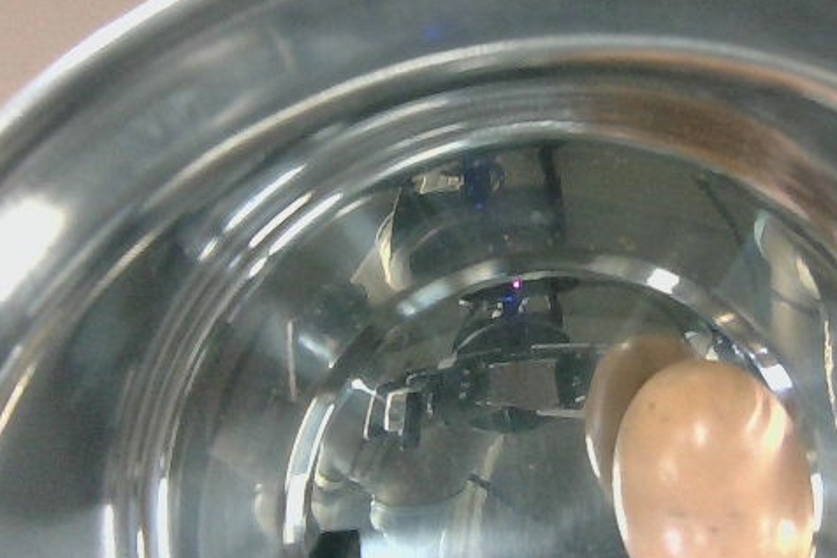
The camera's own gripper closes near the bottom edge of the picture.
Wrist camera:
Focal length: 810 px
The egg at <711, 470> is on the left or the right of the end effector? right
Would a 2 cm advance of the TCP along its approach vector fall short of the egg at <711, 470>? No
